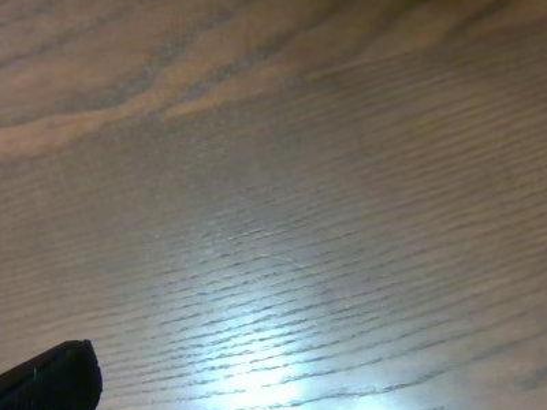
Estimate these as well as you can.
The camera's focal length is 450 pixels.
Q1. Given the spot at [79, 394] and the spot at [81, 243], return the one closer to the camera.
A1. the spot at [79, 394]

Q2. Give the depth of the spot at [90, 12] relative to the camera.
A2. 8.8 inches

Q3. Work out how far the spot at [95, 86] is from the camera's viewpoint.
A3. 9.0 inches

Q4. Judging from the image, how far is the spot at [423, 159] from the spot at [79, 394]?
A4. 6.8 inches

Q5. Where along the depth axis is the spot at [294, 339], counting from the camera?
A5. 9.1 inches

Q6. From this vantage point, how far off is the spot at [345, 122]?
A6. 8.3 inches

